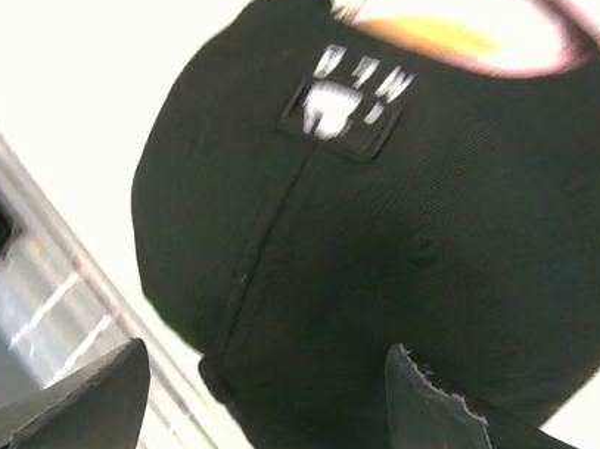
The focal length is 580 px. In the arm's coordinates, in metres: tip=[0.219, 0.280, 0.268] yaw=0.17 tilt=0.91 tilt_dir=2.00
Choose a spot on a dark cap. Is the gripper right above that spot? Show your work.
Dark cap: pixel (350, 195)
Going straight down, the gripper lands at: (291, 348)
Error right in the image: about 0.019 m
Error up in the image: about 0.043 m
Image right, in the arm's axes = (cos(yaw), sin(yaw)) = (cos(0.17), sin(0.17)) = (0.986, 0.169)
Image up, in the arm's axes = (-sin(yaw), cos(yaw)) = (-0.169, 0.986)
Move = error right * image right + error up * image up = 0.019 * (0.986, 0.169) + 0.043 * (-0.169, 0.986) = (0.011, 0.046) m
Target = tip + move = (0.219, 0.280) + (0.011, 0.046) = (0.230, 0.326) m
Distance to move = sqrt(0.011^2 + 0.046^2) = 0.047 m
Lined up (within 0.02 m)? 0.047 >= 0.02, so no
